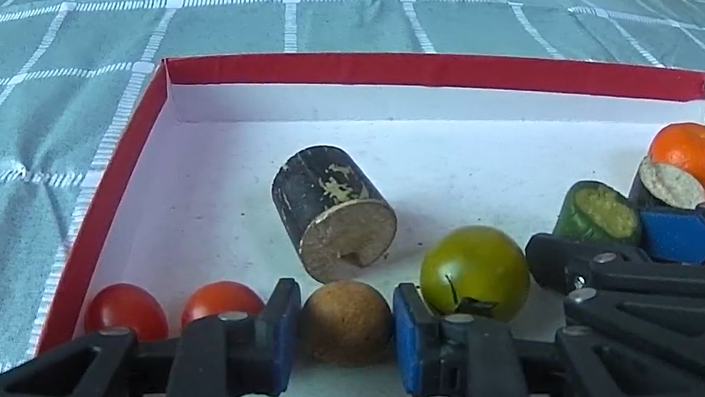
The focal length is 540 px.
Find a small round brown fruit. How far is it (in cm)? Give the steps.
Pixel: (347, 320)
Edge pixels: (346, 281), (346, 366)
Span in pixels = 366 − 281 = 85 px
True span ≈ 2.3 cm
Distance from the camera = focal length × true span / span in pixels = 540 × 2.3 / 85 = 14.6 cm
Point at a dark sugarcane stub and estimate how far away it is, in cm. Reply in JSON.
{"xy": [338, 222], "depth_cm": 16.7}
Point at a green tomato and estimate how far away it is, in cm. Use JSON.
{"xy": [475, 271], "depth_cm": 15.2}
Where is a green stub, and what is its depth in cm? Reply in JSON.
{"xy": [596, 215], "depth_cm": 17.0}
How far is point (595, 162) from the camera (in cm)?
24.5
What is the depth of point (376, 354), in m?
0.142
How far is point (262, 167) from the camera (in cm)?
23.0
